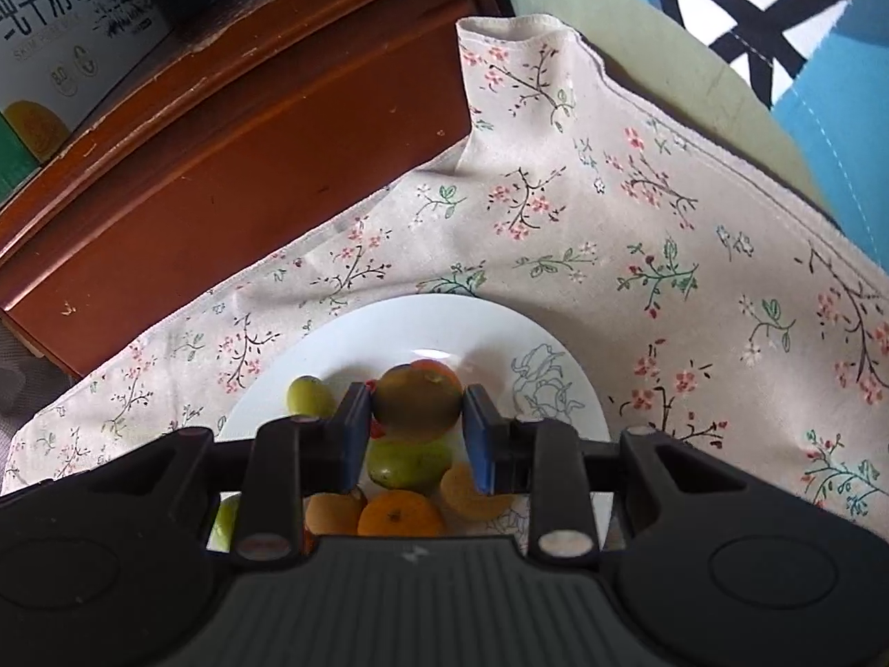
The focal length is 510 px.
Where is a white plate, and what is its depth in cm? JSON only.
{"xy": [495, 348], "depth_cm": 23.4}
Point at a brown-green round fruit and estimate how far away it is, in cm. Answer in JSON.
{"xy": [414, 404], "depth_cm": 13.4}
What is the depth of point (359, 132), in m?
0.320
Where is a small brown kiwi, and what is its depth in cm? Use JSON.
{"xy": [468, 510], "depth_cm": 17.5}
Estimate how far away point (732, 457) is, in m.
0.162
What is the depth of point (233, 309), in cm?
34.3
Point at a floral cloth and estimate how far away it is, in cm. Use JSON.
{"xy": [717, 313], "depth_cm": 19.6}
